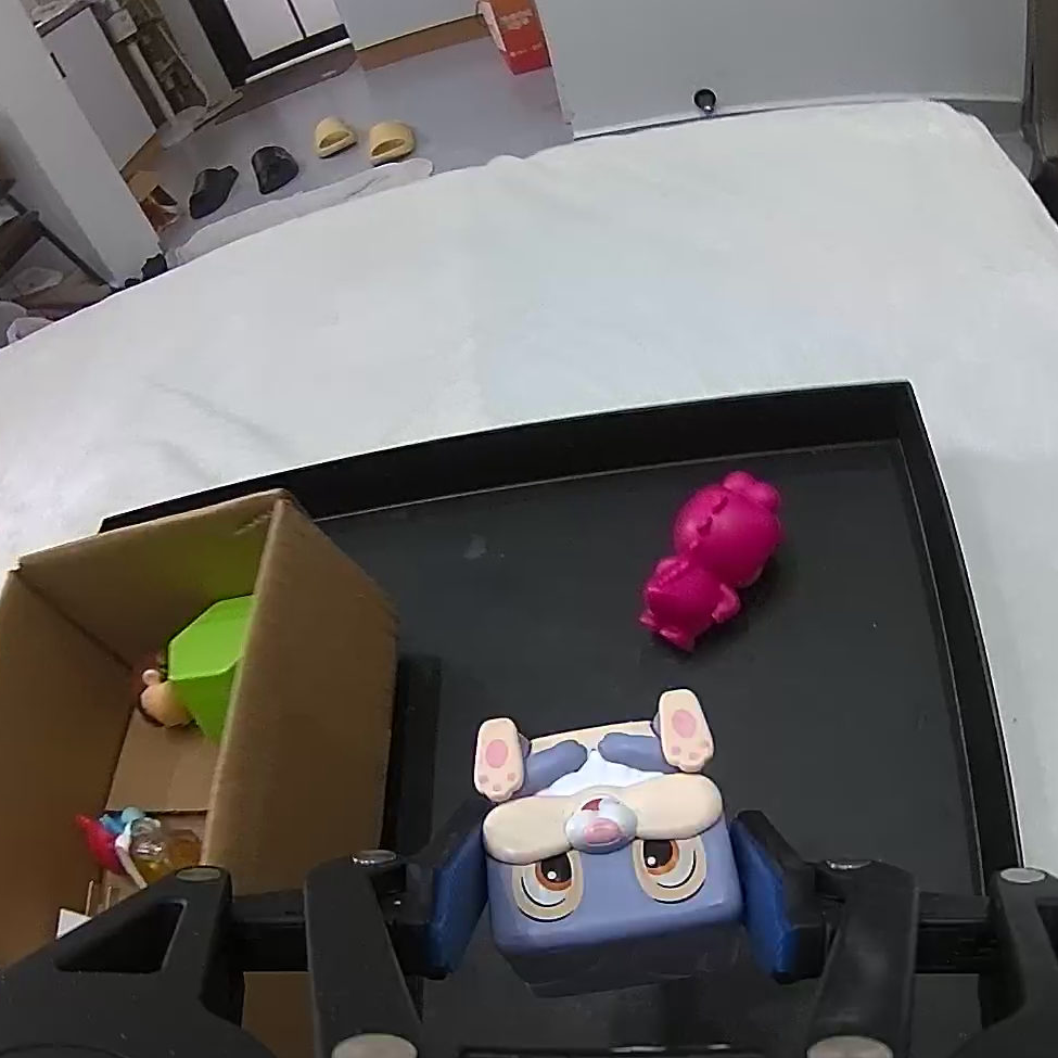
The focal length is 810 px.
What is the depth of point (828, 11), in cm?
107.8
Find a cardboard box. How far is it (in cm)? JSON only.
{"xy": [51, 743], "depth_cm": 27.1}
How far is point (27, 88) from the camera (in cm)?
106.8
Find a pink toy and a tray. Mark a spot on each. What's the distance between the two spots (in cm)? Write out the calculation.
Pink toy: pixel (727, 533), depth ≈ 26.6 cm
Tray: pixel (848, 699), depth ≈ 26.6 cm
Difference in the image plane ≈ 6.9 cm
Depth difference = 26.6 − 26.6 = 0.0 cm
Distance = √(difference in the image plane² + depth difference²) = √(6.9² + 0.0²) = 6.9 cm
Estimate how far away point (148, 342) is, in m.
0.53
